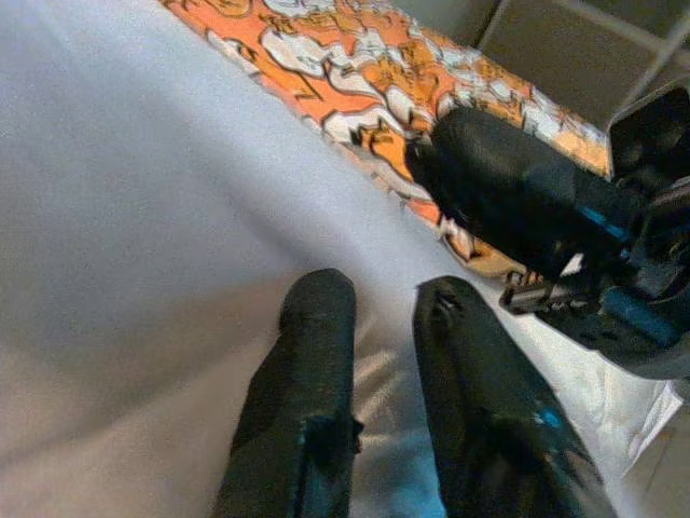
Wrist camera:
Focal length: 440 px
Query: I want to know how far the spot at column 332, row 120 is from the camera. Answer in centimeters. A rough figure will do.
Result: 58
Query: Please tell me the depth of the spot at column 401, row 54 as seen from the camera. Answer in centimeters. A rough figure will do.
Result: 89
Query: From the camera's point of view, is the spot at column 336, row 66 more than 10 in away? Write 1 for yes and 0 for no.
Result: 1
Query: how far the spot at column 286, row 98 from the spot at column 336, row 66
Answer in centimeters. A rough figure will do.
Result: 18
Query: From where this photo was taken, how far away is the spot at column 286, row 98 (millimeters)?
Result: 592
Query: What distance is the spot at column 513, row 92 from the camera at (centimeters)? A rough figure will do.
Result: 99
